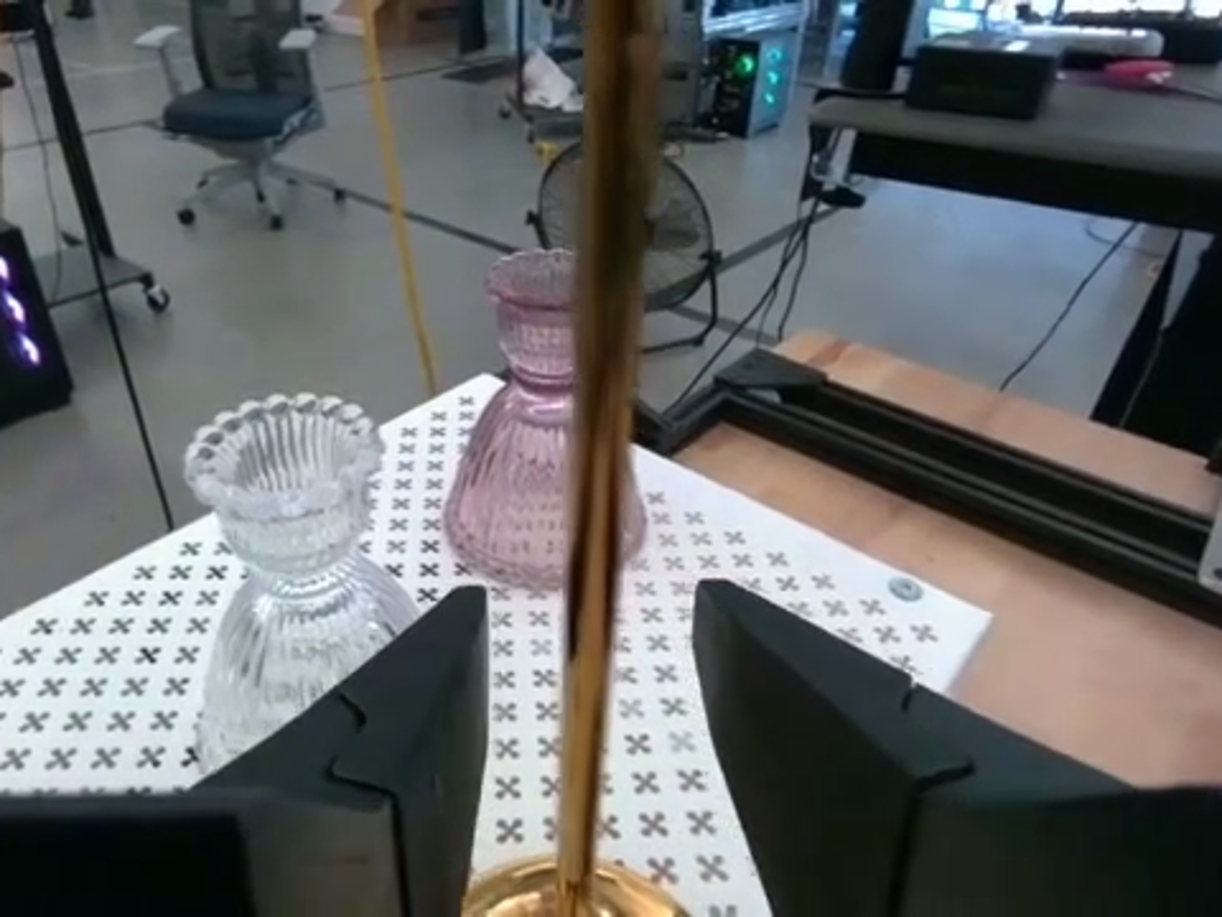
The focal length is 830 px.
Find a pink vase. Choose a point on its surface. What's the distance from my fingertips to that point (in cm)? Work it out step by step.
Where the fingertips would meet: at (584, 610), depth ≈ 11.0 cm
Pink vase: at (510, 505), depth ≈ 25.4 cm
Ahead = object depth − fingertip depth = 25.4 − 11.0 = 14.4 cm
Right of the fingertips ≈ -0.9 cm
Down from the fingertips ≈ -0.7 cm
Straight-line distance = √(ahead² + right² + down²) = √(14.4² + (-0.9)² + (-0.7)²) = 14.4 cm
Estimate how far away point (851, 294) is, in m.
2.791
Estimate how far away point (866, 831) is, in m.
0.064
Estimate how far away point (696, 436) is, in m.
0.572
